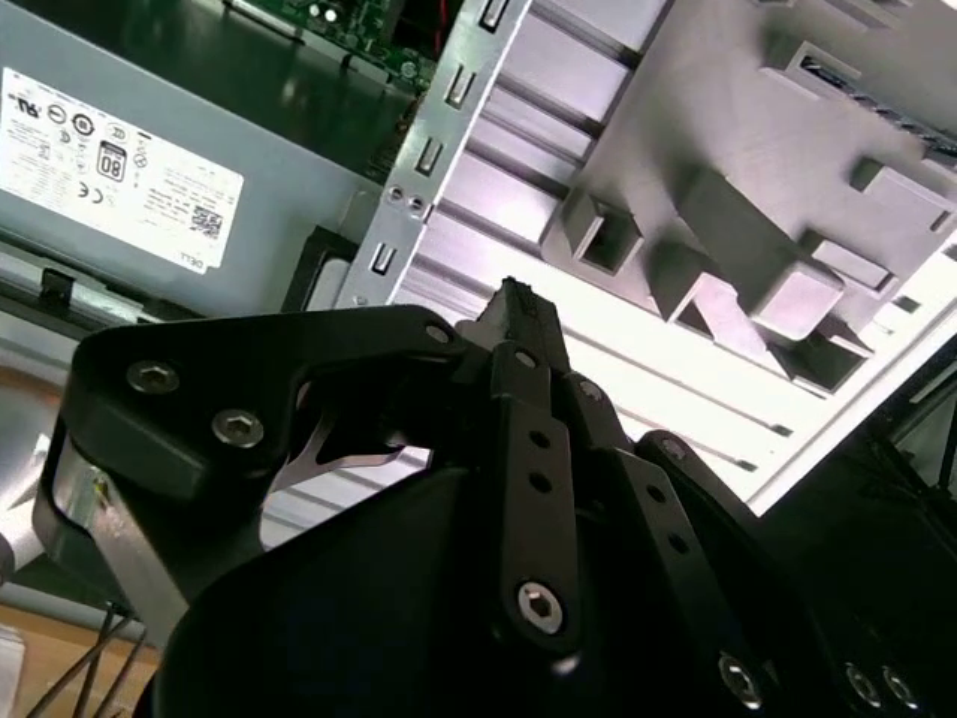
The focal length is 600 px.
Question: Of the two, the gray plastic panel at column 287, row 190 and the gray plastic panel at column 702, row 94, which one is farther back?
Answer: gray plastic panel at column 702, row 94

